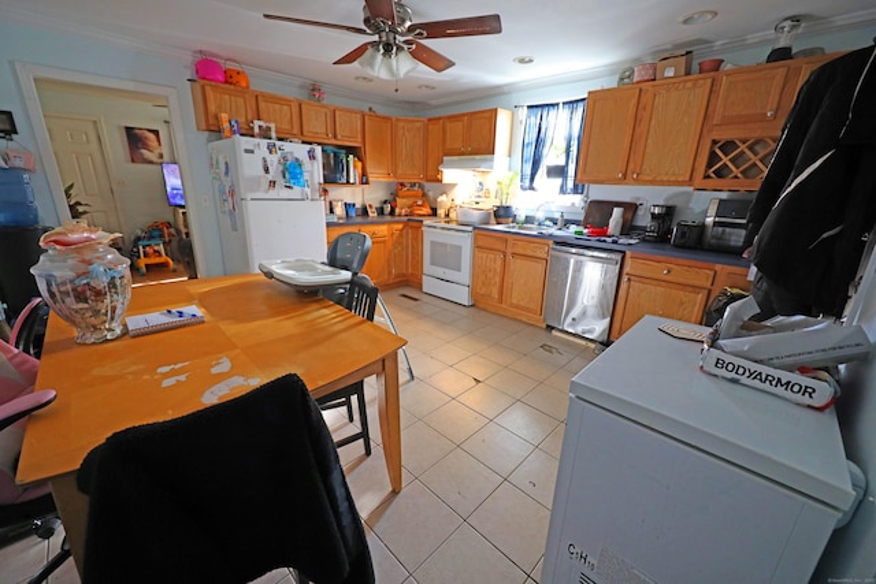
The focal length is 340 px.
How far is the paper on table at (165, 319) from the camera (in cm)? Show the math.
Edges: (126, 327), (202, 311)
True size ≈ 30.8 cm
Size in the image = √((202 − 126)² + (327 − 311)²) = 78 px
Distance from the camera = focal length × true size / size in the image = 340 × 30.8 / 78 = 134.3 cm
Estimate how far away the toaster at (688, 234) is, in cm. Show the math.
Edges: (671, 234), (702, 234)
True size ≈ 24.6 cm
Size in the image = 702 − 671 = 31 px
Distance from the camera = focal length × true size / size in the image = 340 × 24.6 / 31 = 269.8 cm
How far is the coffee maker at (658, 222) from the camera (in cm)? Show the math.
Edges: (664, 204), (656, 241)
True size ≈ 33.0 cm
Size in the image = √((664 − 656)² + (241 − 204)²) = 38 px
Distance from the camera = focal length × true size / size in the image = 340 × 33.0 / 38 = 295.3 cm
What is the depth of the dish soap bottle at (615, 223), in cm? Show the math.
Edges: (618, 206), (613, 236)
True size ≈ 27.8 cm
Size in the image = √((618 − 613)² + (236 − 206)²) = 30 px
Distance from the camera = focal length × true size / size in the image = 340 × 27.8 / 30 = 315.1 cm
